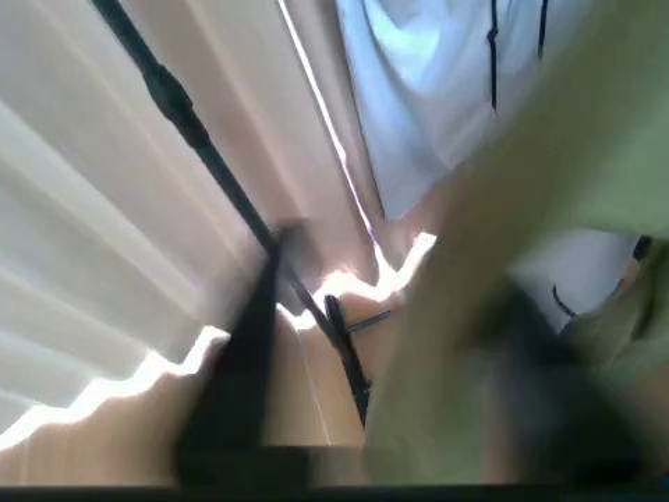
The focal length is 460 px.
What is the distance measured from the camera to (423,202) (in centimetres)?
102.1

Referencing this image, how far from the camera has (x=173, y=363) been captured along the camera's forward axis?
123.3 cm

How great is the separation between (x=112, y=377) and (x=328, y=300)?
0.60 meters

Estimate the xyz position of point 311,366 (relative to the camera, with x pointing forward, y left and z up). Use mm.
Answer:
(1163, 60, -293)

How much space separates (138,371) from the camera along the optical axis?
47.52 inches

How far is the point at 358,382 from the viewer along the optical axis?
109.6 centimetres

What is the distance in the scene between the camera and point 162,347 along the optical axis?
1.15m

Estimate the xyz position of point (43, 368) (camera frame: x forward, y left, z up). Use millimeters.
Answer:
(1051, 671, -272)

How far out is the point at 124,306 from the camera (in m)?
0.97

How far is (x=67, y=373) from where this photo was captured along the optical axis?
1096mm

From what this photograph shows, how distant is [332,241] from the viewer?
1096 mm

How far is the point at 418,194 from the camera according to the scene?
98.5cm

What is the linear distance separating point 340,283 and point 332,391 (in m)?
0.28

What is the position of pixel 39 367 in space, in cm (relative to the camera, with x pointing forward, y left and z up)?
(104.2, 67.4, -26.6)
